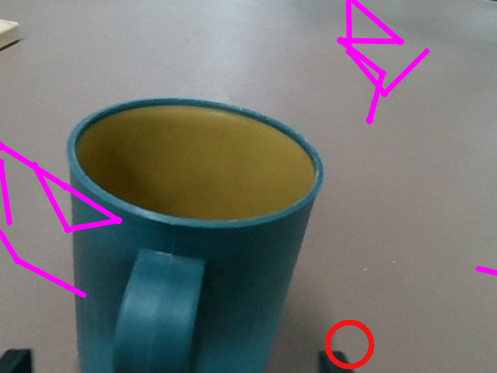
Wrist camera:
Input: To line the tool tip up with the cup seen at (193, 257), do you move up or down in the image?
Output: Up, in the camera frame.
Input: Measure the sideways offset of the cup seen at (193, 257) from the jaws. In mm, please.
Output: 6 mm right or so.
